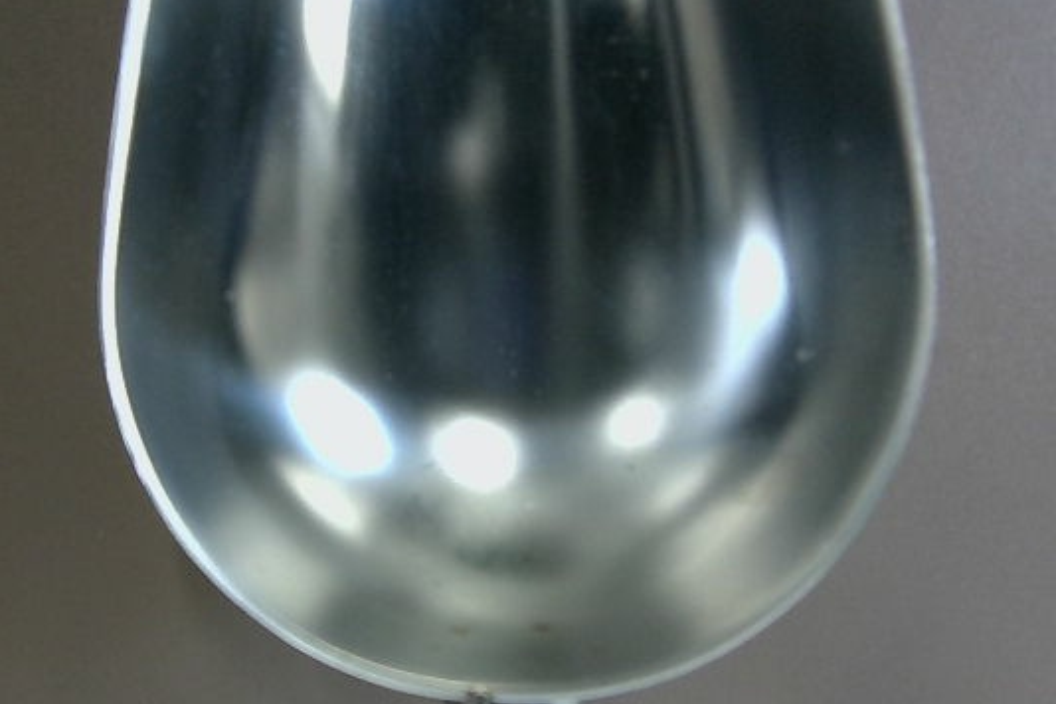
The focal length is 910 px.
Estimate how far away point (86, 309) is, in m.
0.162
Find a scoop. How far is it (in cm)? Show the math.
Position in the image: (517, 275)
Endpoints: (123, 435), (906, 435)
Size in pixels = 906 − 123 = 783 px
True size ≈ 10.3 cm
Distance = focal length × true size / size in pixels = 910 × 10.3 / 783 = 12.0 cm
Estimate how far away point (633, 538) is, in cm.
12.0
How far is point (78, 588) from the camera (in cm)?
17.5
